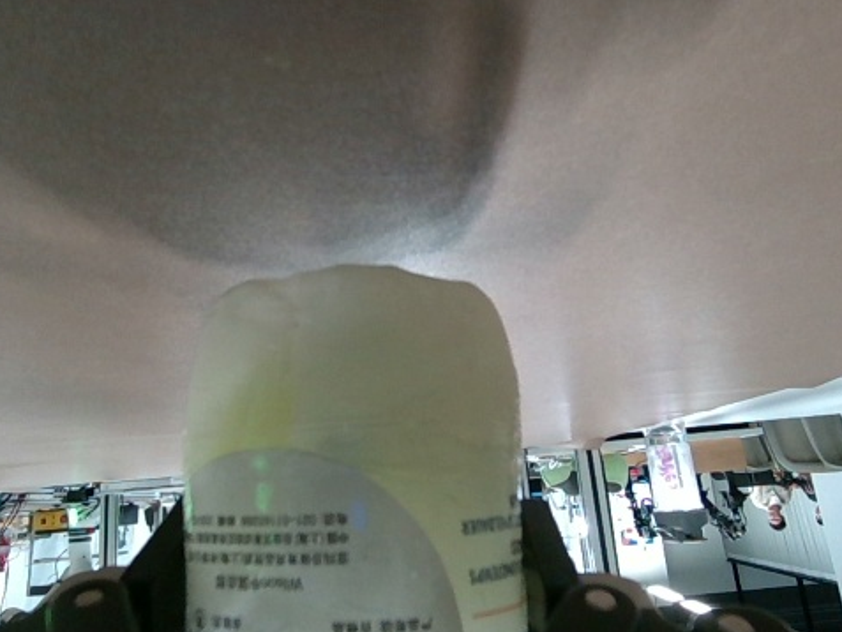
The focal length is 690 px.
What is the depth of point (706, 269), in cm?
21.1
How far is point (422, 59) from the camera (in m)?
0.10
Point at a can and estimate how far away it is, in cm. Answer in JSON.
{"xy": [352, 459], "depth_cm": 11.8}
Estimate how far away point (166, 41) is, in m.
0.09
